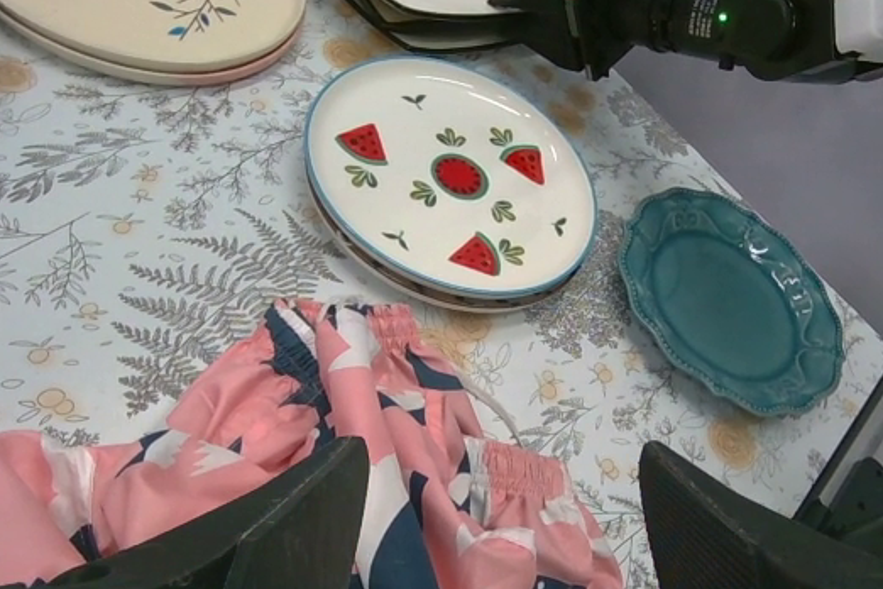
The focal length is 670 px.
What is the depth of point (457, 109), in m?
0.490
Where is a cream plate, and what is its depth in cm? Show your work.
Pixel: (170, 17)
Opposite edges: (16, 17), (300, 17)
Size in the image = 300 − 16 = 284 px
True size ≈ 17.2 cm
Distance = focal length × true size ÷ size in the image = 670 × 17.2 ÷ 284 = 40.6 cm
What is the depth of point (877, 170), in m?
0.569
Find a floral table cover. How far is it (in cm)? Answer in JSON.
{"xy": [148, 217], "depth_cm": 37.6}
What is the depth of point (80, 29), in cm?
39.8
